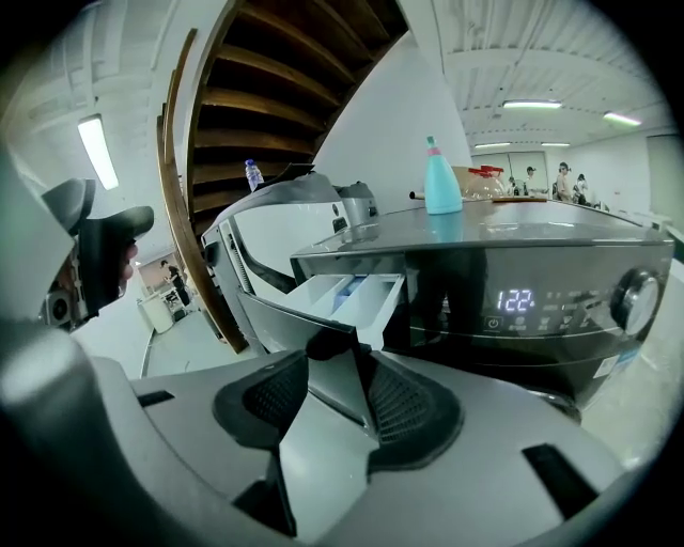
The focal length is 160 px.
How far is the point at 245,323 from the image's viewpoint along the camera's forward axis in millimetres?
745

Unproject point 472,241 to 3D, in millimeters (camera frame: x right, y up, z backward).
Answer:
(114, 24, -118)

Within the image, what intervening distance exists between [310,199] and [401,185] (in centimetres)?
124.2

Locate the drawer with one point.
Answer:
[347, 294]

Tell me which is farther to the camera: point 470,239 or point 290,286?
point 290,286

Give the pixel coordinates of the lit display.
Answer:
(515, 300)

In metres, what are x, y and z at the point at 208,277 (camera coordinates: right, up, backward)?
(-1.157, -0.072, -1.156)

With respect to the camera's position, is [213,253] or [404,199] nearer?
[213,253]

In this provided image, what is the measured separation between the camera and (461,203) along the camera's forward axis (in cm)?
30.1

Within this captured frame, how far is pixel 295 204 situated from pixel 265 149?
1.150 m

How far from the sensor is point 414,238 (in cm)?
17.3

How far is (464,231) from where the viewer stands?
6.02 inches

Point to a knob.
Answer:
(640, 302)

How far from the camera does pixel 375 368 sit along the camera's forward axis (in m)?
0.094

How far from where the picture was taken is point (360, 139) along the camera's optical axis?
135.5cm

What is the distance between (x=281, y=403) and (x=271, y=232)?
511 millimetres

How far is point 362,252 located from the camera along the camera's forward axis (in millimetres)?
186

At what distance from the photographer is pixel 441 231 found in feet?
0.577

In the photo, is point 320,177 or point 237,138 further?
point 237,138

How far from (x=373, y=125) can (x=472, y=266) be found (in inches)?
70.66
